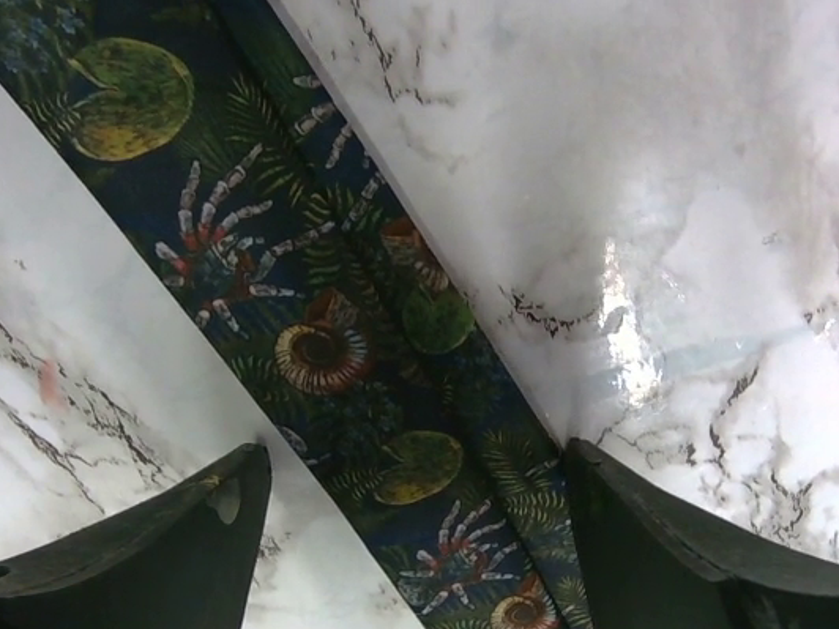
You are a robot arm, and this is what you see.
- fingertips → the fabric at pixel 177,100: 8.9cm
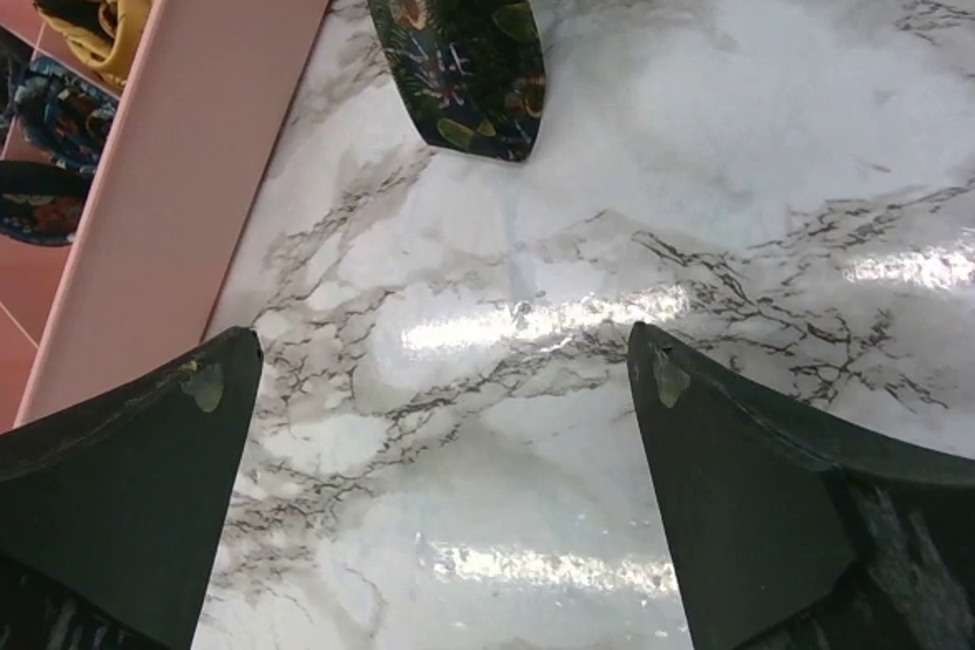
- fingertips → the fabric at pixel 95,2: 25.7cm
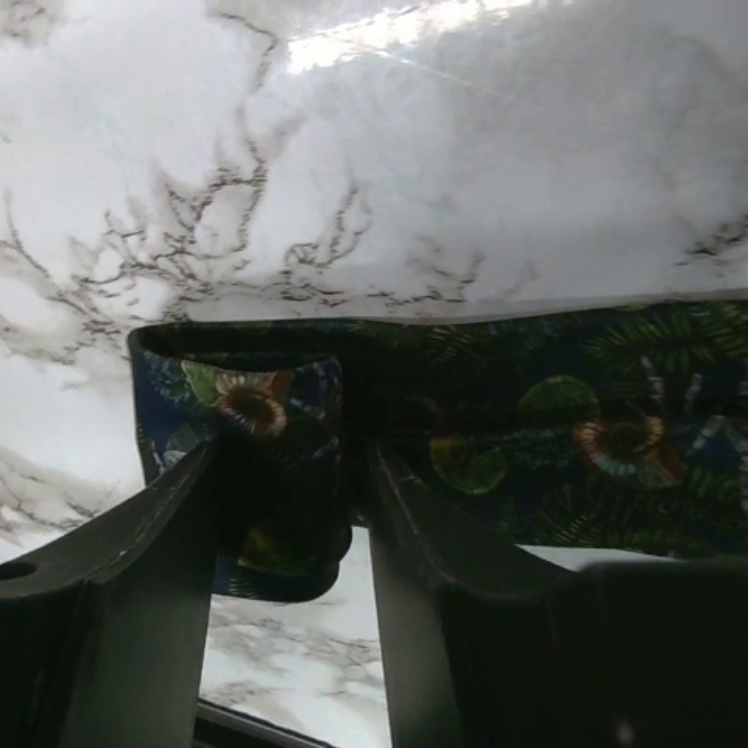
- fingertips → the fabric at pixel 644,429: 7.9cm
